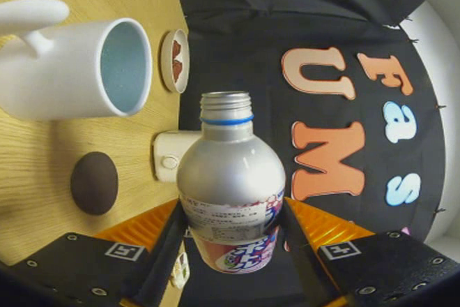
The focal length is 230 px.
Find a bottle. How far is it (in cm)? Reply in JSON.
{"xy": [231, 174], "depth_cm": 10.7}
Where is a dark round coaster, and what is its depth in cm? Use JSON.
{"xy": [95, 176], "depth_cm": 22.2}
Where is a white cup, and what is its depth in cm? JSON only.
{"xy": [101, 90], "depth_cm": 9.1}
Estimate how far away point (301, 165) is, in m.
0.618
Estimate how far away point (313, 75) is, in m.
0.662
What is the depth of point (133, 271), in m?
0.059
